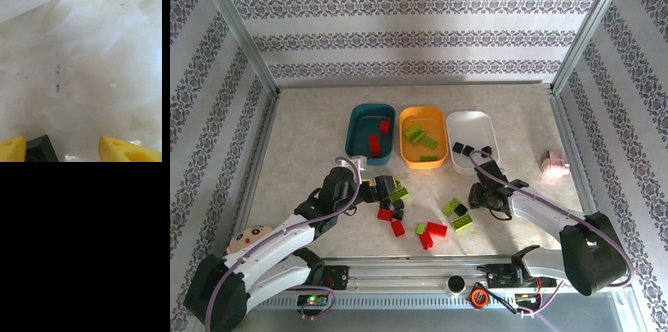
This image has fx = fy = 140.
gripper-frame in-plane TCP move to the black brick @ 41,154: Left by 1.4 centimetres, down by 0.9 centimetres
estimated depth of the black brick @ 41,154: 9.7 centimetres
